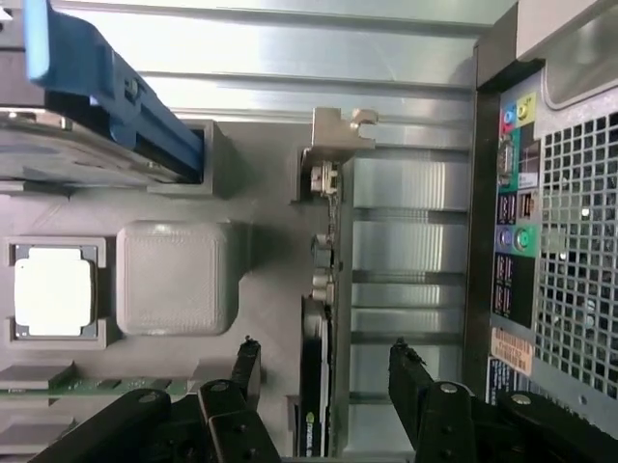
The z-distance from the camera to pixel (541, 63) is 188 mm.
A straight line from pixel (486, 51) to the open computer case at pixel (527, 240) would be 111 mm long.
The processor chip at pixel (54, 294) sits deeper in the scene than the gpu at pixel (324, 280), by 49 mm.
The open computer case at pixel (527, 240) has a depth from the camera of 200 mm.
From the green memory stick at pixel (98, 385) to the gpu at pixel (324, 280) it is 155 mm.
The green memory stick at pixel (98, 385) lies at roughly 218 mm from the camera.
